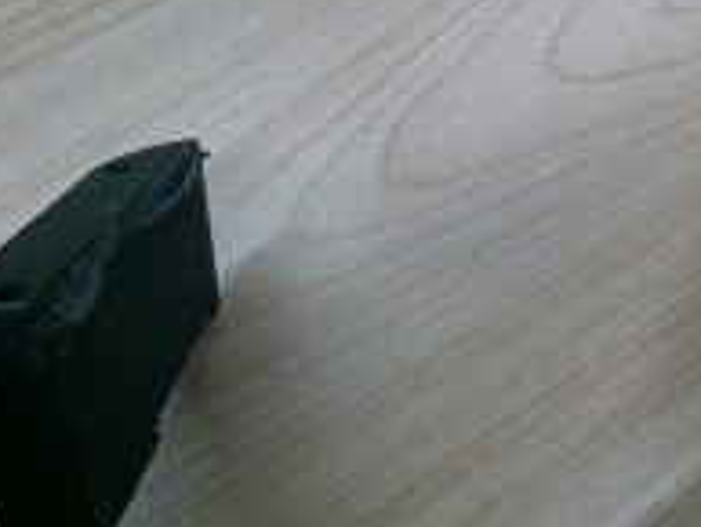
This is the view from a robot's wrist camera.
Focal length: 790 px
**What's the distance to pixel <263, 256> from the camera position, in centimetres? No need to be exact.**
12

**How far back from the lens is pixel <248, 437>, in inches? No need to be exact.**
4

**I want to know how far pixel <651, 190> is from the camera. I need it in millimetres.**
111

